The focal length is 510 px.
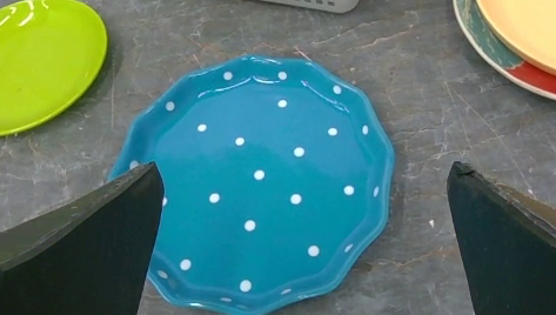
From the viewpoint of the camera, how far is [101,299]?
0.366 ft

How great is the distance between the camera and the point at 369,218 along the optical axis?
332 mm

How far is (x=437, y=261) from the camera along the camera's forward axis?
0.327 meters

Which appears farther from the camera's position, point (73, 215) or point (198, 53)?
point (198, 53)

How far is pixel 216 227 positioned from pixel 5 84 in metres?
0.243

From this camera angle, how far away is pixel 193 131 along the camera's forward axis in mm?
390

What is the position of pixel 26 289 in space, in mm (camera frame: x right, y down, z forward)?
(-39, 20, 83)

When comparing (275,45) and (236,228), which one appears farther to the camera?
(275,45)

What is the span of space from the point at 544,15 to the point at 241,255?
0.304 meters

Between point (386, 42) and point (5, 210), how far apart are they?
324mm

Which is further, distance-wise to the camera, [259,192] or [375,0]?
[375,0]

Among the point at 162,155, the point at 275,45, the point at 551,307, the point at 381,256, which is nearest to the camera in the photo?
the point at 551,307

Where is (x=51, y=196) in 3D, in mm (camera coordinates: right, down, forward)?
(-168, 29, 392)

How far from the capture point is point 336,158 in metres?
0.362

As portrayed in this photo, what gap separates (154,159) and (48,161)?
0.301 feet

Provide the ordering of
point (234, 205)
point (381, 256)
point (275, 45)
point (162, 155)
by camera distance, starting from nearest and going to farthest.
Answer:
1. point (381, 256)
2. point (234, 205)
3. point (162, 155)
4. point (275, 45)

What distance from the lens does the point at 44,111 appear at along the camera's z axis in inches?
16.76

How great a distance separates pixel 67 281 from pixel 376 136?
0.278 metres

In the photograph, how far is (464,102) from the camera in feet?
1.247

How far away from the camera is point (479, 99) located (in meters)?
0.380

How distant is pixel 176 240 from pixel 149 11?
0.235m

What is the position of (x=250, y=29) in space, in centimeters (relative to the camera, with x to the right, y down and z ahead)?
(-2.3, -11.4, 44.7)

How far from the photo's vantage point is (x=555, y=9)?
1.288ft
